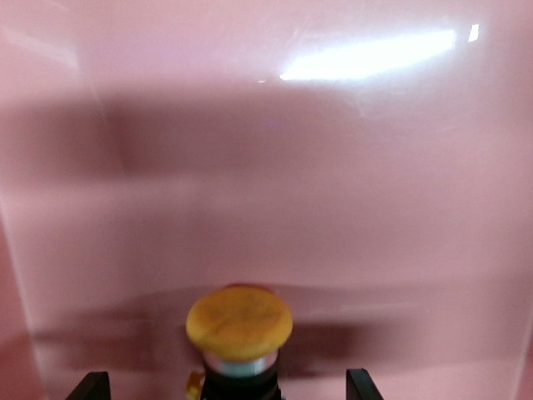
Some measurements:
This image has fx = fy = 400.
my fingertips and the button, less than 1 cm apart? (yes/no) no
